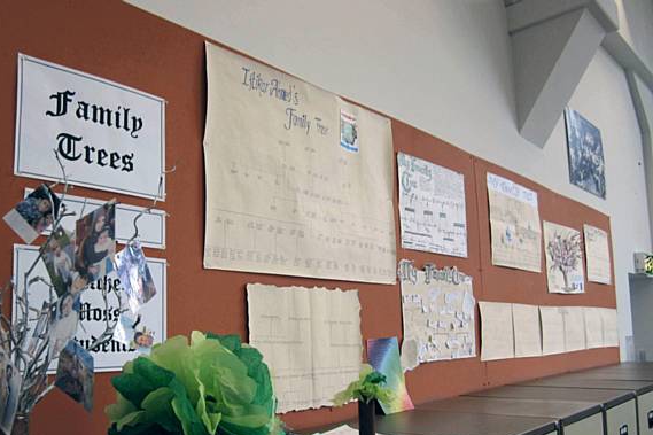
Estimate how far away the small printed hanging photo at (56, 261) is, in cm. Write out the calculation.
Opposite edges: (59, 228), (59, 296)
Actual size ≈ 8.1 cm
Apparent size = 296 − 228 = 68 px
Focal length ≈ 570 px
Depth = focal length × actual size / apparent size = 570 × 8.1 / 68 = 67.9 cm
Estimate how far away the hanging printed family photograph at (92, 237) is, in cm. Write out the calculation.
Opposite edges: (95, 209), (94, 281)
Actual size ≈ 8.6 cm
Apparent size = √((95 − 94)² + (281 − 209)²) = 72 px
Depth = focal length × actual size / apparent size = 570 × 8.6 / 72 = 68.1 cm
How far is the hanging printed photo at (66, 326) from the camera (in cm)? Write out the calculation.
Opposite edges: (72, 293), (53, 357)
Actual size ≈ 7.9 cm
Apparent size = √((72 − 53)² + (357 − 293)²) = 67 px
Depth = focal length × actual size / apparent size = 570 × 7.9 / 67 = 67.2 cm
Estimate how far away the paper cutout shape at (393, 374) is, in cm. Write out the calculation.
Opposite edges: (379, 338), (397, 412)
Actual size ≈ 23.5 cm
Apparent size = √((397 − 379)² + (412 − 338)²) = 76 px
Depth = focal length × actual size / apparent size = 570 × 23.5 / 76 = 176.2 cm
